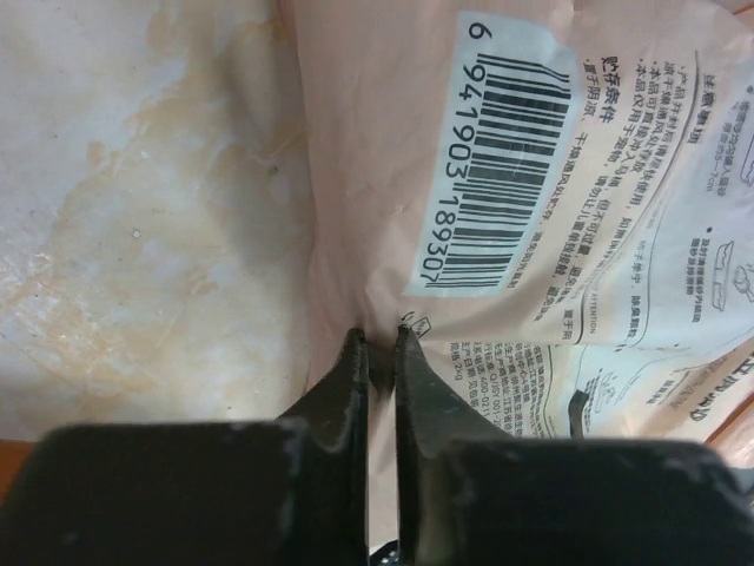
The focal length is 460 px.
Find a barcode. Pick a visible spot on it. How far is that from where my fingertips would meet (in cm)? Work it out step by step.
Where the fingertips would meet: pixel (386, 343), depth ~ 14.9 cm
Barcode: pixel (524, 99), depth ~ 11.2 cm
Ahead = object depth - fingertip depth = 11.2 - 14.9 = -3.7 cm
Right of the fingertips ~ 3.4 cm
Down from the fingertips ~ -6.4 cm
Distance = sqrt(ahead**2 + right**2 + down**2) = sqrt((-3.7)**2 + 3.4**2 + (-6.4)**2) = 8.1 cm
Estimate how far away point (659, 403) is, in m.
0.24
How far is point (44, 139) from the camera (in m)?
0.12
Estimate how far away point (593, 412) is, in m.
0.21
